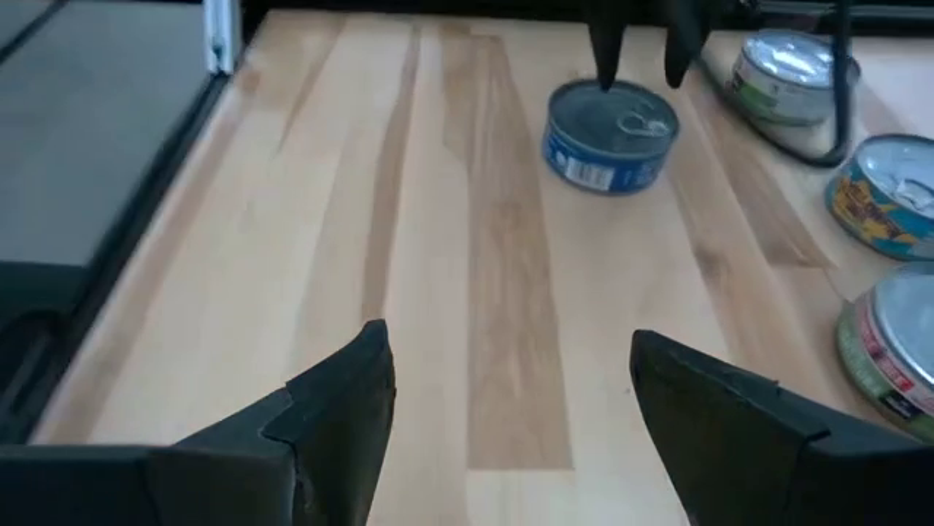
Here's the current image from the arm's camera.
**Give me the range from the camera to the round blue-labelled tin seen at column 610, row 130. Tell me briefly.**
0.300 meters.

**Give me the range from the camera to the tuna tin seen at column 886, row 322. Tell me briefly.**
0.219 meters.

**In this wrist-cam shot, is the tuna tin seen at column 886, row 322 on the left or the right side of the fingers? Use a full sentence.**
For the tuna tin seen at column 886, row 322, it's right.

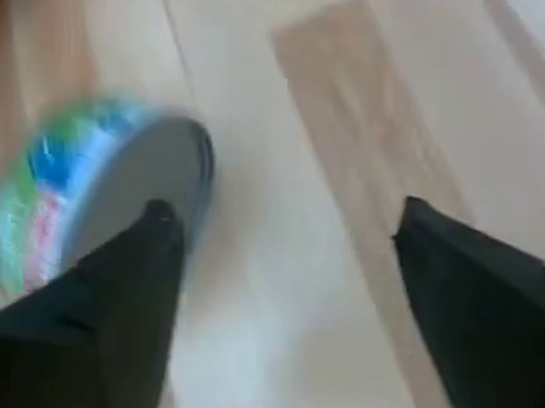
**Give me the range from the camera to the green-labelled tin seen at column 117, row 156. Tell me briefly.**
0.153 meters.

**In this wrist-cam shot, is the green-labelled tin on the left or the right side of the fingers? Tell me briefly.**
For the green-labelled tin, it's left.

